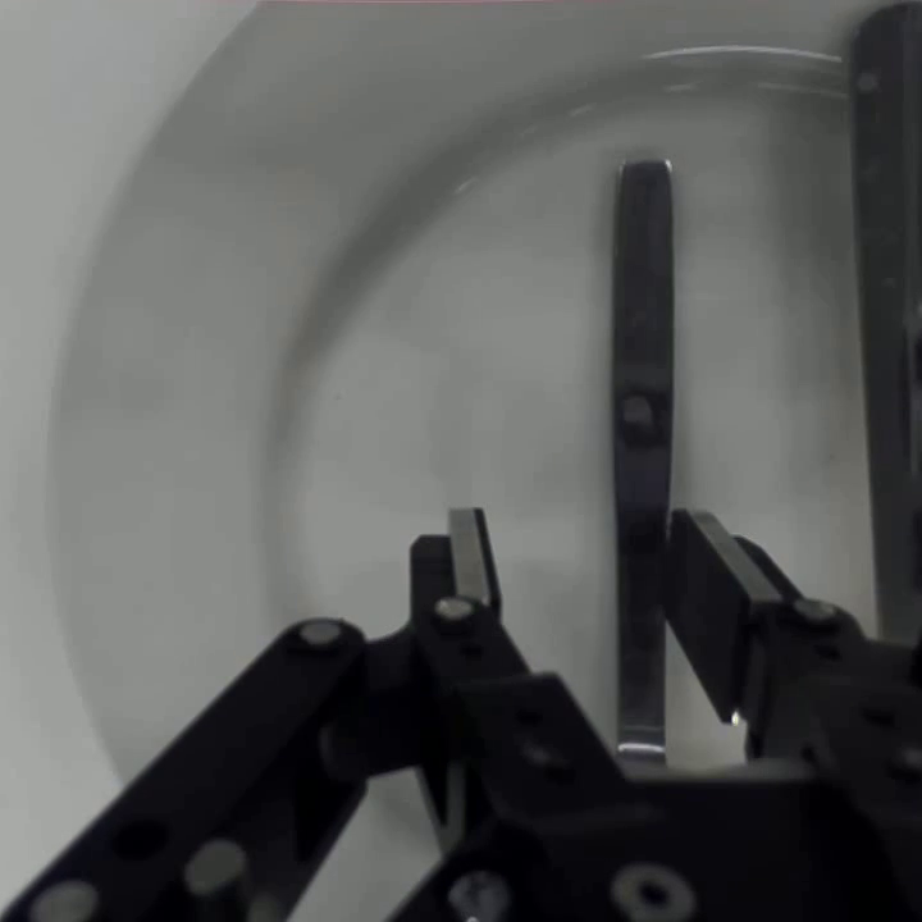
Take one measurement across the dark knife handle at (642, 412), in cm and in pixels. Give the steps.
Actual size ≈ 11.9 cm
Edges: (642, 161), (642, 745)
Size in pixels = 745 − 161 = 584 px
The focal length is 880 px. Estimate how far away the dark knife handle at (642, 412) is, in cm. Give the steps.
Depth = focal length × actual size / size in pixels = 880 × 11.9 / 584 = 17.9 cm
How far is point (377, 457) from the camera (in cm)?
18.6
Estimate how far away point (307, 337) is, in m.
0.181
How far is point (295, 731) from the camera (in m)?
0.101
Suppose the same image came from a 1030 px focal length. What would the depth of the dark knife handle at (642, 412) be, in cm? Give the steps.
Depth = focal length × actual size / size in pixels = 1030 × 11.9 / 584 = 21.0 cm
